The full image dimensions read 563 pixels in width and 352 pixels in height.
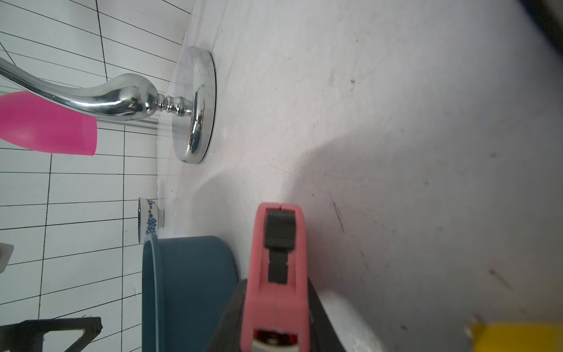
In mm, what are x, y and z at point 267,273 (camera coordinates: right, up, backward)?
(-2, -33, -73)

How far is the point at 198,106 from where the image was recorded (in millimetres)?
234

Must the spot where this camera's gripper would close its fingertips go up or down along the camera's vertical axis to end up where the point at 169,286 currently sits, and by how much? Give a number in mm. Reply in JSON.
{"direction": "down", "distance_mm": 22}

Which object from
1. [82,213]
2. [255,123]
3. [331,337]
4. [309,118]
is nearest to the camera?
[331,337]

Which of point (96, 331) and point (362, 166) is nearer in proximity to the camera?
point (362, 166)

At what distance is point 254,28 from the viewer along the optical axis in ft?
0.555

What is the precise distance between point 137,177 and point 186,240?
658 millimetres

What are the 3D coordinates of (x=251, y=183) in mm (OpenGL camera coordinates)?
(-19, -5, -166)

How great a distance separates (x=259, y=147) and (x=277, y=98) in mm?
38

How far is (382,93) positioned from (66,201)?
831 millimetres

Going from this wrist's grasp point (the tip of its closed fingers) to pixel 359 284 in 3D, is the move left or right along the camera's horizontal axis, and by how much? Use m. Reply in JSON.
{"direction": "right", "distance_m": 0.037}

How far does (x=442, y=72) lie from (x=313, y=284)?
0.103m

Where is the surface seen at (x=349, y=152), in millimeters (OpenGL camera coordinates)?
(36, 10, -93)

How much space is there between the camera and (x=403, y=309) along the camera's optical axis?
2.89 inches

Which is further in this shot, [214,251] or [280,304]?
[214,251]

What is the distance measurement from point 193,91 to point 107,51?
0.370 metres

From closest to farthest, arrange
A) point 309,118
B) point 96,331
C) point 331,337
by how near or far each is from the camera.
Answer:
1. point 331,337
2. point 309,118
3. point 96,331

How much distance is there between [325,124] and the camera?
0.105m

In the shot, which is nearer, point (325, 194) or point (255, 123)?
point (325, 194)

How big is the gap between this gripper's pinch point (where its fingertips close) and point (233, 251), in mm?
105

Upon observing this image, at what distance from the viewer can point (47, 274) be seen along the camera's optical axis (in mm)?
528

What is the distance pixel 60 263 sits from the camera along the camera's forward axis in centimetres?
54.7

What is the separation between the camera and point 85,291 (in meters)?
0.562

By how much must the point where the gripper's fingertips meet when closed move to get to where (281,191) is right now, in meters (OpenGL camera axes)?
(0.004, 0.041, -0.038)

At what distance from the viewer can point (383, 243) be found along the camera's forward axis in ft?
0.261

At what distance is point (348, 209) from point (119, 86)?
282 millimetres

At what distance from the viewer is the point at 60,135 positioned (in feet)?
0.897
